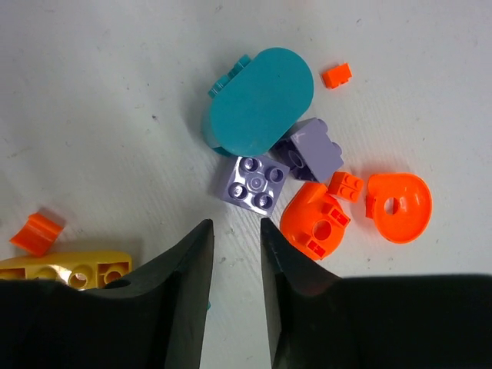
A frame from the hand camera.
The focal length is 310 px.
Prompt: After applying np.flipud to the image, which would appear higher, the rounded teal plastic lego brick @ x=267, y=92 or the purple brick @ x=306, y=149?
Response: the purple brick

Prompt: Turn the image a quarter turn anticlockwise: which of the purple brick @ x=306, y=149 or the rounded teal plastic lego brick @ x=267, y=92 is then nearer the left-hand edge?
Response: the rounded teal plastic lego brick

